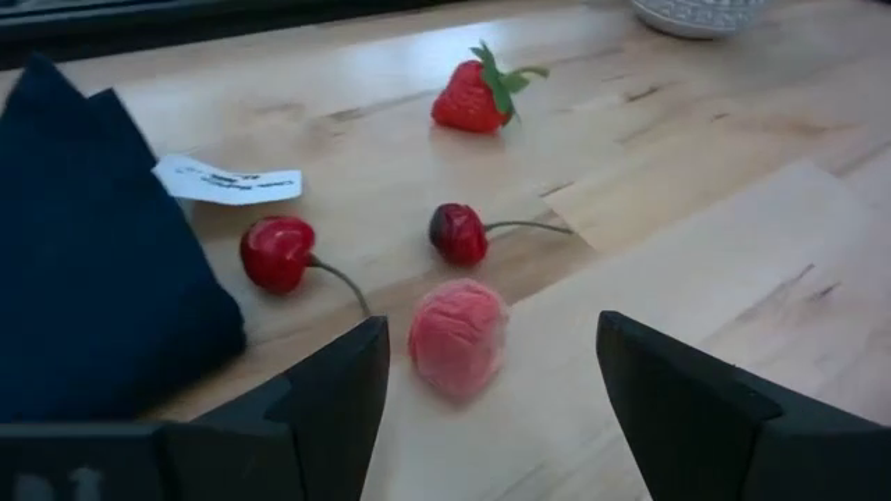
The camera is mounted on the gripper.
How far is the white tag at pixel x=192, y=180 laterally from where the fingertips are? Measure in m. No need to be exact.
0.10 m left or so.
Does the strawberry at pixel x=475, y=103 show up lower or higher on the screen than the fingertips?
The strawberry at pixel x=475, y=103 is higher in the picture.
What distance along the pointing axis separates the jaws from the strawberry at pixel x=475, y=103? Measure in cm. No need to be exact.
The strawberry at pixel x=475, y=103: 11 cm.
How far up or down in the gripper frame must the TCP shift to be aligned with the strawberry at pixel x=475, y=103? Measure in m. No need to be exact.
Go 0.05 m up.
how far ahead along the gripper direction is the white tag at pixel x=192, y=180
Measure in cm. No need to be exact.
6 cm along the approach axis.
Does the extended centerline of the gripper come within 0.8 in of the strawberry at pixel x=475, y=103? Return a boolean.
False
